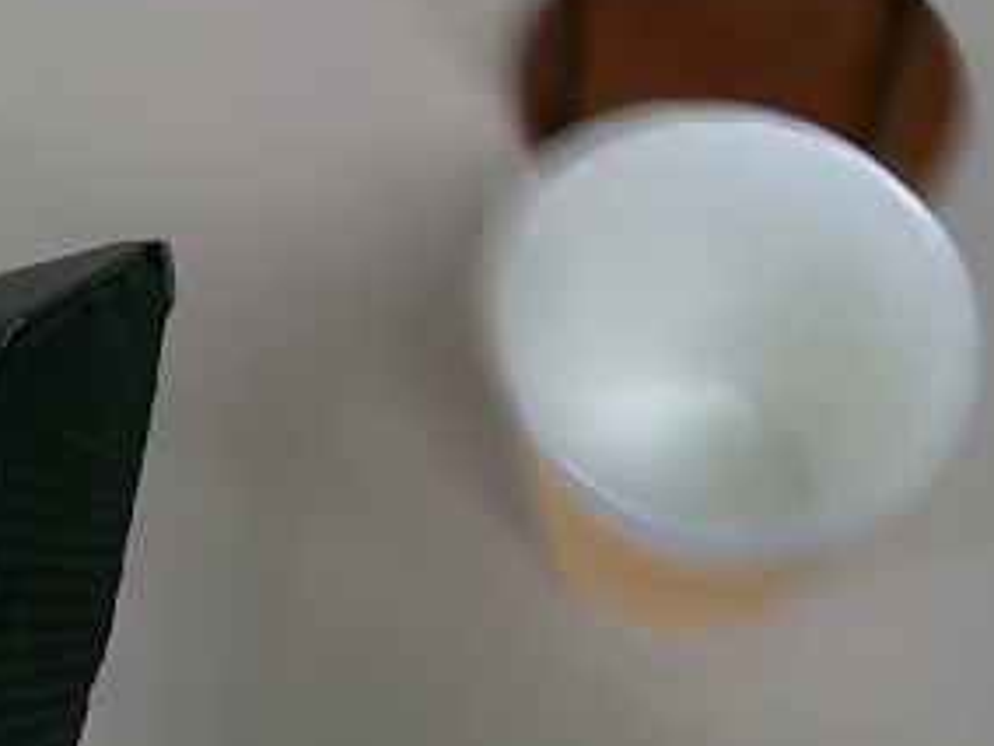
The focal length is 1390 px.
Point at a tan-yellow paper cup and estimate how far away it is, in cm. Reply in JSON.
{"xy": [729, 316], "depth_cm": 25.8}
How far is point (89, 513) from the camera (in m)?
0.086
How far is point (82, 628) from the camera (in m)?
0.084
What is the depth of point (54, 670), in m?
0.079
